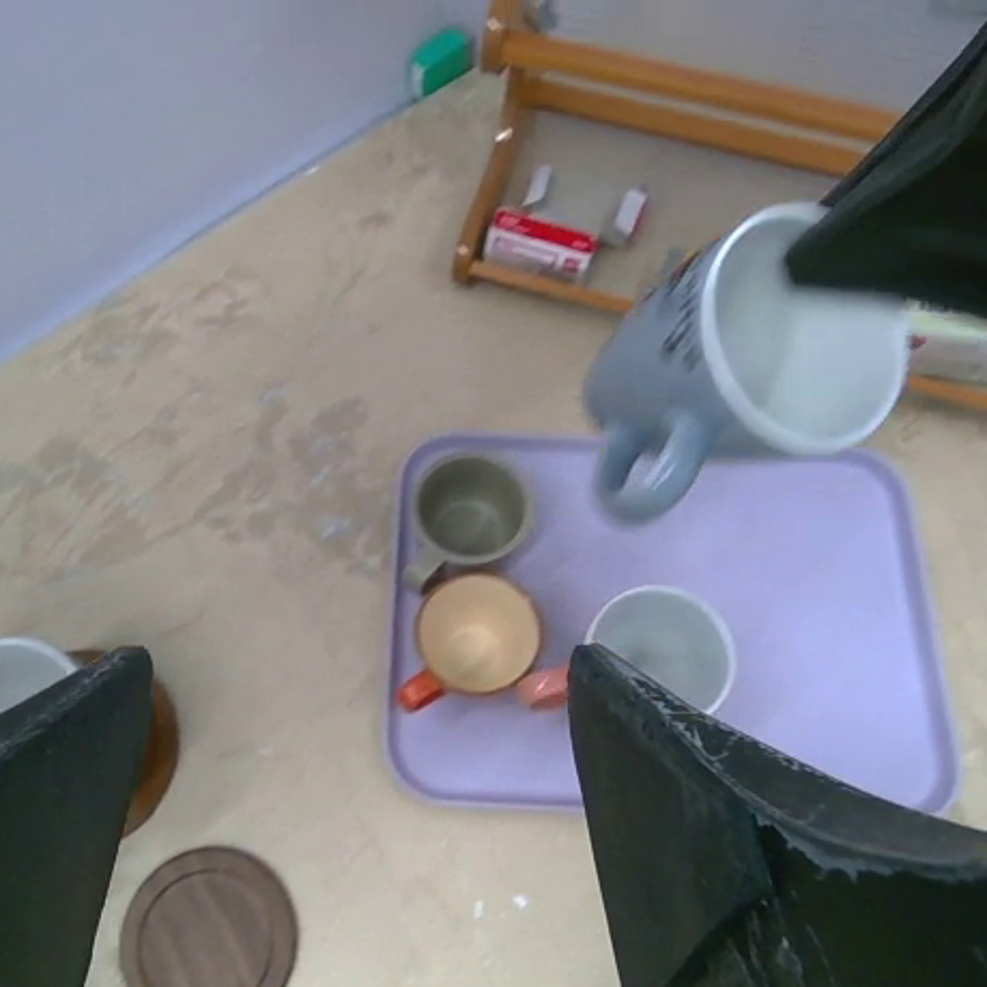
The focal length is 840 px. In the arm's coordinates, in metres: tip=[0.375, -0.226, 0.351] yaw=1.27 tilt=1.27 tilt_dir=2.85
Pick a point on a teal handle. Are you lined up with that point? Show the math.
Teal handle: pixel (635, 499)
Where the gripper would land if lowered straight down: (411, 830)
Gap right in the picture ≈ 0.072 m
Gap up in the picture ≈ 0.065 m
Picture right, in the arm's axes = (cos(yaw), sin(yaw)) = (cos(1.27), sin(1.27)) = (0.296, 0.955)
Picture up, in the arm's axes = (-sin(yaw), cos(yaw)) = (-0.955, 0.296)
Move = gap right × picture right + gap up × picture up = 0.072 × (0.296, 0.955) + 0.065 × (-0.955, 0.296) = (-0.041, 0.088) m
Target = tip + move = (0.375, -0.226) + (-0.041, 0.088) = (0.334, -0.138) m
Length of the move = √((-0.041)² + 0.088²) = 0.097 m
Lined up (within 0.02 m)? 0.097 ≥ 0.02, so no
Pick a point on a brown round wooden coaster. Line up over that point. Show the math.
Brown round wooden coaster: pixel (209, 930)
Where the gripper would land if lowered straight down: (411, 830)
Gap right in the picture ≈ -0.104 m
Gap up in the picture ≈ -0.049 m
Picture right, in the arm's axes = (cos(yaw), sin(yaw)) = (cos(1.27), sin(1.27)) = (0.296, 0.955)
Picture up, in the arm's axes = (-sin(yaw), cos(yaw)) = (-0.955, 0.296)
Move = gap right × picture right + gap up × picture up = -0.104 × (0.296, 0.955) + (-0.049) × (-0.955, 0.296) = (0.016, -0.114) m
Target = tip + move = (0.375, -0.226) + (0.016, -0.114) = (0.391, -0.340) m
Length of the move = √(0.016² + (-0.114)²) = 0.115 m
Already lined up (within 0.02 m)? 0.115 ≥ 0.02, so no
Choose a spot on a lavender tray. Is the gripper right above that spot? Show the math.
Lavender tray: pixel (803, 549)
Where the gripper would land if lowered straight down: (411, 830)
Gap right in the picture ≈ 0.236 m
Gap up in the picture ≈ 0.154 m
Picture right, in the arm's axes = (cos(yaw), sin(yaw)) = (cos(1.27), sin(1.27)) = (0.296, 0.955)
Picture up, in the arm's axes = (-sin(yaw), cos(yaw)) = (-0.955, 0.296)
Move = gap right × picture right + gap up × picture up = 0.236 × (0.296, 0.955) + 0.154 × (-0.955, 0.296) = (-0.077, 0.271) m
Target = tip + move = (0.375, -0.226) + (-0.077, 0.271) = (0.298, 0.045) m
Length of the move = √((-0.077)² + 0.271²) = 0.282 m
Lined up (within 0.02 m)? 0.282 ≥ 0.02, so no
